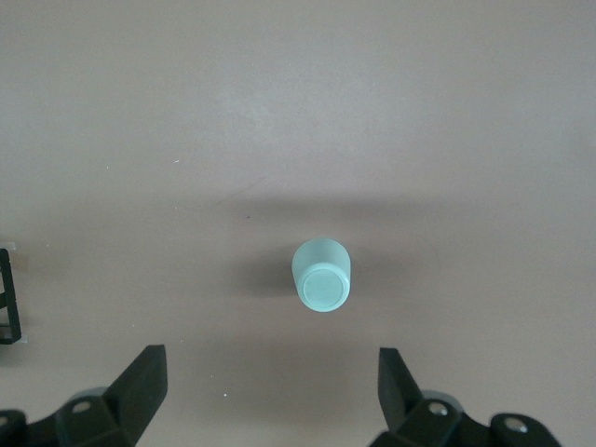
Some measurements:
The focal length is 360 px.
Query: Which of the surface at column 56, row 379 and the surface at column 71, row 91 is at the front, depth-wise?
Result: The closer one is the surface at column 71, row 91.
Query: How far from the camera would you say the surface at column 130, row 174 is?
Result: The depth is 45.0 centimeters.
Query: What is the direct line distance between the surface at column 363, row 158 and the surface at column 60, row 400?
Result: Looks like 54.2 centimeters.
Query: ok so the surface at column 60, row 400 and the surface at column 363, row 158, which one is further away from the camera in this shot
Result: Probably the surface at column 60, row 400.
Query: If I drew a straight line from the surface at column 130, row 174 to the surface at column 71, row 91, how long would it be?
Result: Looks like 11.9 centimeters.
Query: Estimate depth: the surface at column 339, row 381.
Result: The camera is 50.0 centimeters from the surface at column 339, row 381.
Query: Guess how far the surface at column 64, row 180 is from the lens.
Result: The surface at column 64, row 180 sits about 45.3 centimeters away.
